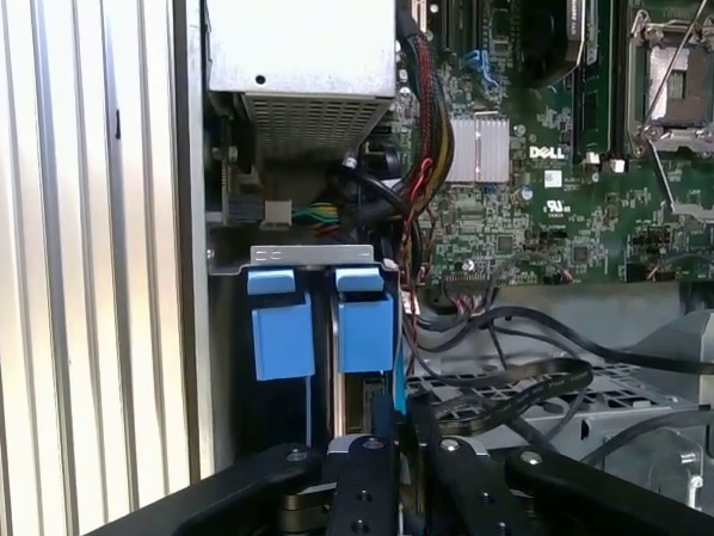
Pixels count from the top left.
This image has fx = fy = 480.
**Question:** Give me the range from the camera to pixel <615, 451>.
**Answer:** 24.6 centimetres.

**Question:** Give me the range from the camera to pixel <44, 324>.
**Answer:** 29.9 centimetres.

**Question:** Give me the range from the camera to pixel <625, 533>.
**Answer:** 7.8 centimetres.

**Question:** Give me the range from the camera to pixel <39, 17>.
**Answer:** 29.0 centimetres.

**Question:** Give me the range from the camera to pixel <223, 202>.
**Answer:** 18.0 centimetres.

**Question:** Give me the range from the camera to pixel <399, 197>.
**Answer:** 23.4 centimetres.

